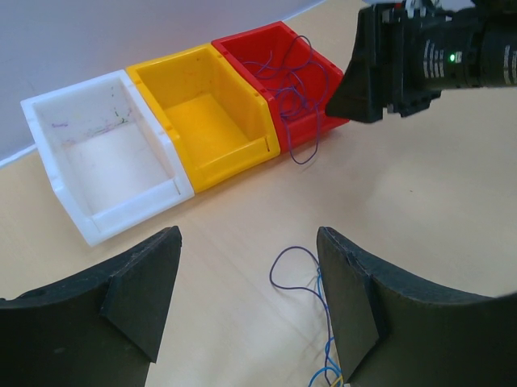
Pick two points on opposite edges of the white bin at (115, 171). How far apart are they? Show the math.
Real span ≈ 11.9 cm
Opposite edges: (48, 177), (159, 124)
Apparent span = sqrt((159 - 48)^2 + (177 - 124)^2) = 123 px
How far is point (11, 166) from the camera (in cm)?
39.5
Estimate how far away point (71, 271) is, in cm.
33.3
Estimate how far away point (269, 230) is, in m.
0.373
